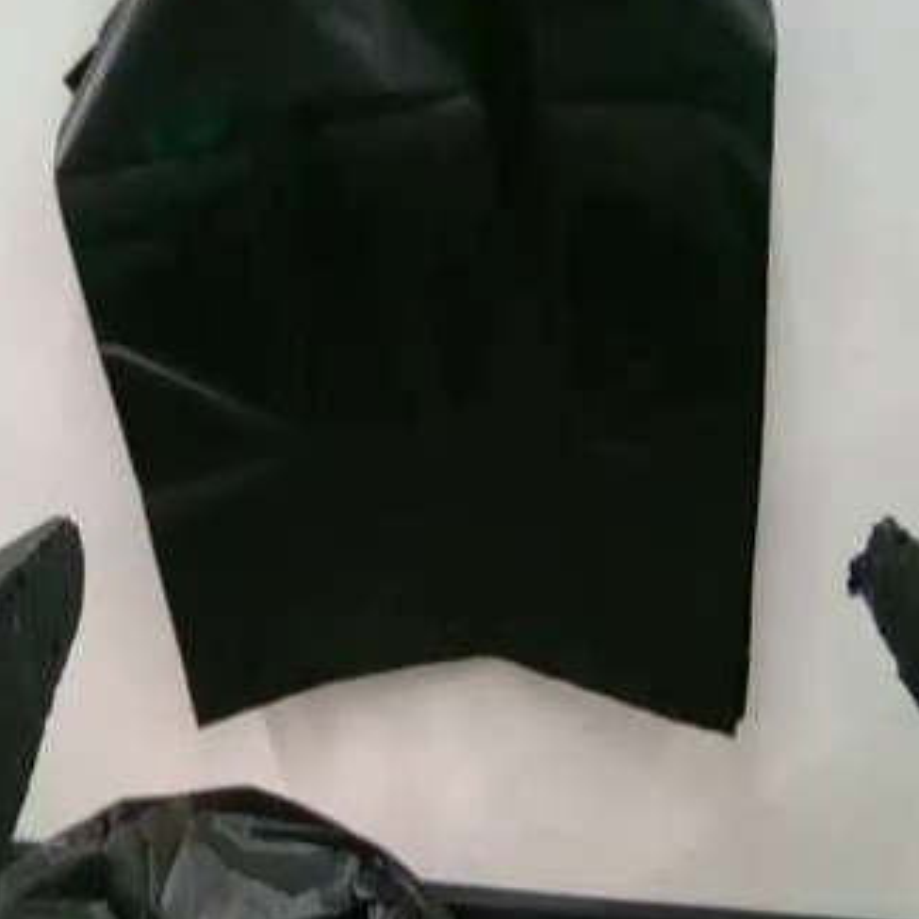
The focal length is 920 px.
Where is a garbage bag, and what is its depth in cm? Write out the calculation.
Location: (419, 131)
Edges: (84, 278), (765, 289)
Span in the image = sqrt((765 - 84)^2 + (289 - 278)^2) = 681 px
Physical span: about 29.8 cm
Depth = focal length * physical span / span in the image = 920 * 29.8 / 681 = 40.3 cm
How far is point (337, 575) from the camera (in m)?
0.493
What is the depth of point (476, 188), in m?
0.394
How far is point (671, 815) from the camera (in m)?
0.555
